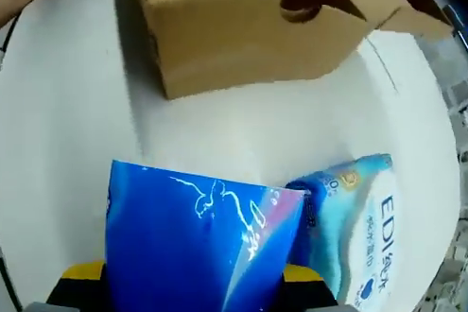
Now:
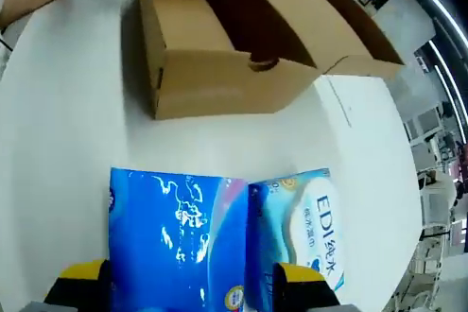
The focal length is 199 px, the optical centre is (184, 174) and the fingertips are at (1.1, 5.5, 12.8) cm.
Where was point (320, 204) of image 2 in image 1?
[384, 209]
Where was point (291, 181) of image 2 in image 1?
[353, 177]
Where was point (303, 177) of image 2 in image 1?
[365, 169]
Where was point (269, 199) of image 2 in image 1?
[327, 205]
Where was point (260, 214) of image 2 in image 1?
[313, 223]
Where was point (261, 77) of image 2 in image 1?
[300, 30]
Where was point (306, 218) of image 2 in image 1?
[369, 231]
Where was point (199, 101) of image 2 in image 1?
[219, 68]
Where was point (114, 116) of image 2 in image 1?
[118, 101]
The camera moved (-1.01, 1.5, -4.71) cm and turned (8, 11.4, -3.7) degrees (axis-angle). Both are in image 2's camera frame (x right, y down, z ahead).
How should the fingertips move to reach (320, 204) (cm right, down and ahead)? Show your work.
Same point in image 1: (384, 209)
Lens distortion: too large to triangulate
Depth ~ 14.5 cm
Right of the camera ~ 12.0 cm
Down from the camera ~ 2.6 cm
From the fingertips = (right, down, depth) - fingertips = (12.0, 2.6, 14.5) - (1.1, 5.5, 12.8) = (10.9, -2.9, 1.7) cm
Between the fingers? no
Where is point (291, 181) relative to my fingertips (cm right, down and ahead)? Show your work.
Same point in image 1: (353, 177)
Lens distortion: large, but it has little effect on this depth
Corrected for the turn = (353, 177) rotated by (-8, -11.4, 3.7) degrees = (295, 211)
Disparity in y = 211 - 181 = 30 px
Pixels from centre = 211 - 174 = 37 px
Depth = (focal length * move down - pixels from centre * move ahead) / disparity = (199 * 1.5 - 37 * (-4.71)) / 30 = (298.5 - (-174.27)) / 30 = 472.77 / 30 = 15.8 cm
Right of the camera ~ 9.5 cm
Down from the camera ~ 0.5 cm
From the fingertips = (right, down, depth) - fingertips = (9.5, 0.5, 15.8) - (1.1, 5.5, 12.8) = (8.4, -5.0, 3.0) cm
Between the fingers? no
